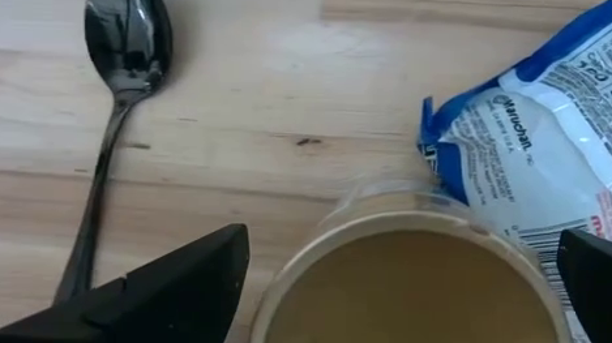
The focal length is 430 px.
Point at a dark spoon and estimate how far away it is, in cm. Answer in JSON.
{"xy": [127, 18], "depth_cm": 16.4}
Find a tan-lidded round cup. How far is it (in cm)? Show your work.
Position in the image: (411, 314)
Edges: (264, 298), (555, 298)
Apparent size = 555 - 264 = 291 px
Actual size ~ 5.1 cm
Depth = focal length * actual size / apparent size = 430 * 5.1 / 291 = 7.5 cm
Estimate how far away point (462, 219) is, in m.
0.07
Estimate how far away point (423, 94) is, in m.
0.18
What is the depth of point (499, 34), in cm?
17.8
